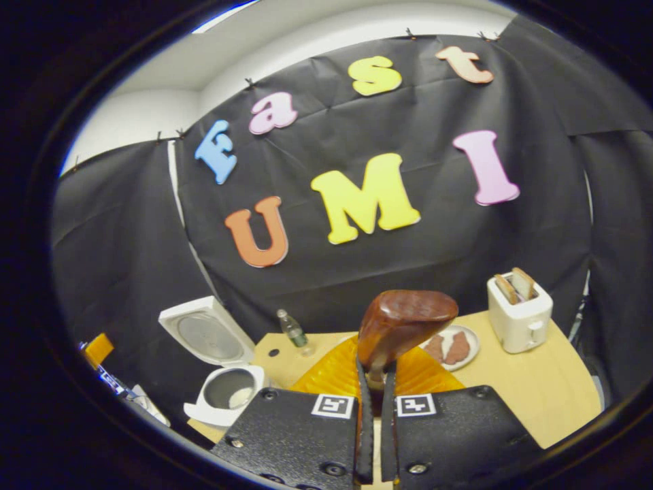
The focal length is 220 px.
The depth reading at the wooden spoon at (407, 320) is 6.3 centimetres.
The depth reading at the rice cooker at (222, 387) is 45.3 centimetres.
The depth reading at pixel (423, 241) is 72.6 centimetres.
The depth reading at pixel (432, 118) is 61.3 centimetres.
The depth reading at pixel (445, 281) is 71.7 centimetres.
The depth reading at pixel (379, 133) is 70.6 centimetres.
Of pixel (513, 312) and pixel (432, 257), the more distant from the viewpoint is pixel (432, 257).
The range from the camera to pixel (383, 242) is 78.3 centimetres.
